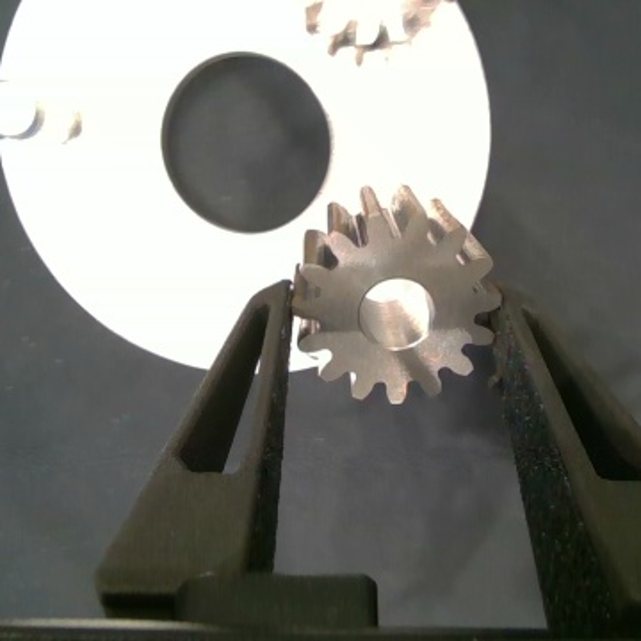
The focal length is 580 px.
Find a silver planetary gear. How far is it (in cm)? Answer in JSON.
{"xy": [394, 321], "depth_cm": 11.6}
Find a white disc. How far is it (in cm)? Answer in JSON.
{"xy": [111, 212], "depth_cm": 16.5}
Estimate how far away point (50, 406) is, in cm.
18.6
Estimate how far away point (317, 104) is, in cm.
16.7
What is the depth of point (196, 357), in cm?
17.8
